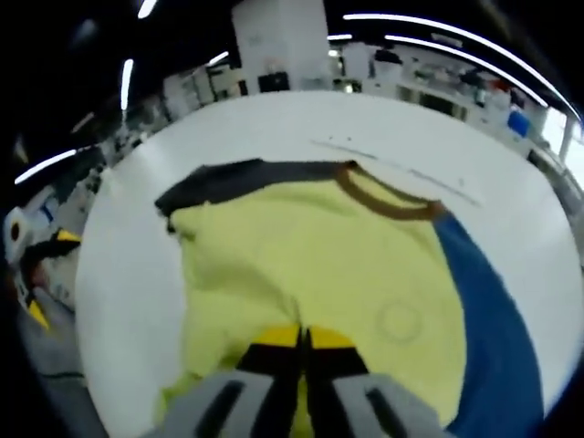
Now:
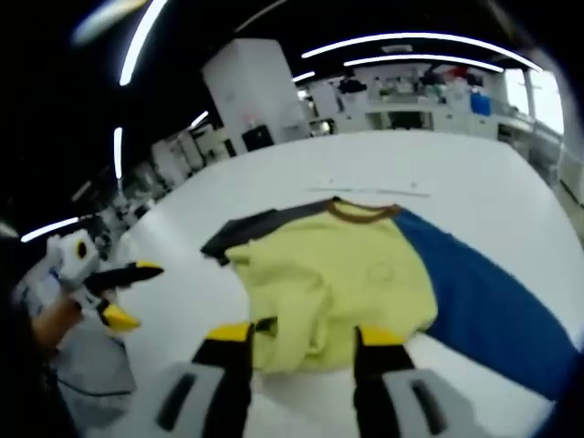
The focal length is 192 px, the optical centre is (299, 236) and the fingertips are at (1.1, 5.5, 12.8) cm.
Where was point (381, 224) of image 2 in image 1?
[415, 226]
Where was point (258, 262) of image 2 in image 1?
[208, 243]
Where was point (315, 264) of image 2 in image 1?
[296, 272]
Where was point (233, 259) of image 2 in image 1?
[178, 229]
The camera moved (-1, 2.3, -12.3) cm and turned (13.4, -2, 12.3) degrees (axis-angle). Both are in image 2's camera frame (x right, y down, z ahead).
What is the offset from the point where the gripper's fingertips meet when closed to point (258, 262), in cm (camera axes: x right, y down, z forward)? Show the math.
Same point in image 1: (208, 243)
Lens distortion: small
With the camera's turn undone = (208, 243) rotated by (-13.4, 2, -12.3) degrees = (220, 308)
Disparity in y = 308 - 262 = 46 px
Pixels from centre = 308 - 236 = 72 px
Depth = (focal length * move down - pixels from centre * move ahead) / disparity = (192 * 2.3 - 72 * (-12.3)) / 46 = (441.6 - (-885.6)) / 46 = 1327.2 / 46 = 28.9 cm
Right of the camera: about -6.3 cm
Down from the camera: about 4.0 cm
From the fingertips = (right, down, depth) - fingertips = (-6.3, 4.0, 28.9) - (1.1, 5.5, 12.8) = (-7.4, -1.5, 16.1) cm
Between the fingers? no
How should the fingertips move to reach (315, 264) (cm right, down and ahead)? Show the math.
Same point in image 1: (296, 272)
Lens distortion: small
With the camera's turn undone = (296, 272) rotated by (-13.4, 2, -12.3) degrees = (316, 320)
Disparity in y = 320 - 264 = 56 px
Pixels from centre = 320 - 236 = 84 px
Depth = (focal length * move down - pixels from centre * move ahead) / disparity = (192 * 2.3 - 84 * (-12.3)) / 56 = (441.6 - (-1033.2)) / 56 = 1474.8 / 56 = 26.3 cm
Right of the camera = (x - centre x) * depth / focal length = (315 - 299) * 26.3 / 192 = 2.2 cm
Down from the camera = (y - centre y) * depth / focal length = (264 - 236) * 26.3 / 192 = 3.8 cm
From the fingertips = (right, down, depth) - fingertips = (2.2, 3.8, 26.3) - (1.1, 5.5, 12.8) = (1.1, -1.7, 13.5) cm
Between the fingers? no
